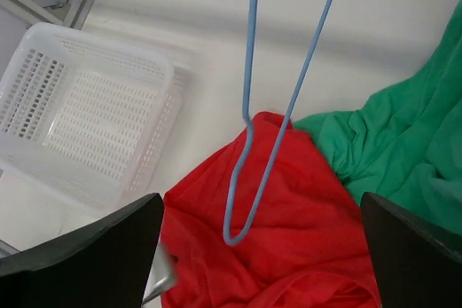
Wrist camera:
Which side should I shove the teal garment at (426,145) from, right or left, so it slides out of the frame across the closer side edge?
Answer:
left
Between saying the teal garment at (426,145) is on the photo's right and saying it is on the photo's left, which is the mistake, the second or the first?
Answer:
the second
